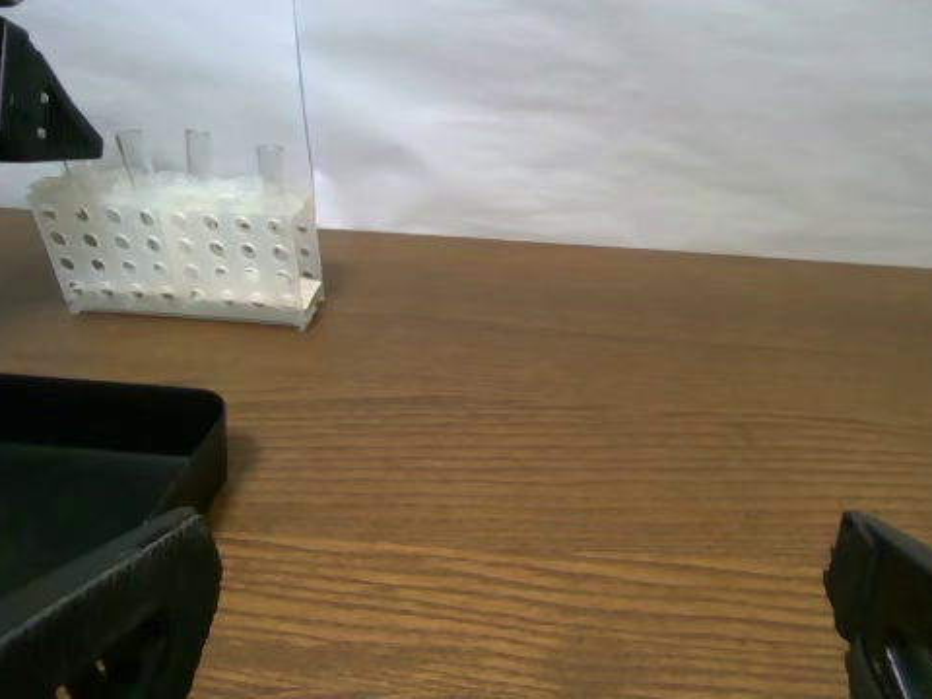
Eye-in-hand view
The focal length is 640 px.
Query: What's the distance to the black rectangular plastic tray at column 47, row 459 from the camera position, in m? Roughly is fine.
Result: 0.33
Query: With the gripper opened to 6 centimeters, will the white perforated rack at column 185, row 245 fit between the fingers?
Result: No.
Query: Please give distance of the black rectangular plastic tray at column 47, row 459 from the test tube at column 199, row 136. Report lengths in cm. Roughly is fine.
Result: 35
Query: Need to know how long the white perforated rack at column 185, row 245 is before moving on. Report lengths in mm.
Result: 185
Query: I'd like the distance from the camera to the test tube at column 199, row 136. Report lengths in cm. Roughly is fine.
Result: 57
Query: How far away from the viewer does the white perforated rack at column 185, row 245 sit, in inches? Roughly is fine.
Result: 17
